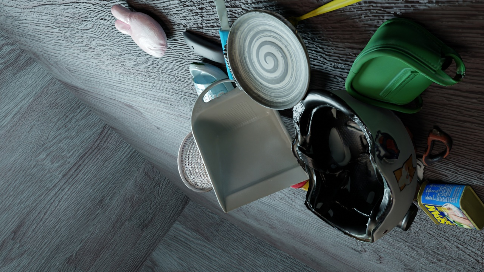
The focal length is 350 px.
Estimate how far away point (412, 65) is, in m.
0.44
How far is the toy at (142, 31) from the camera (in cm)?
84.8
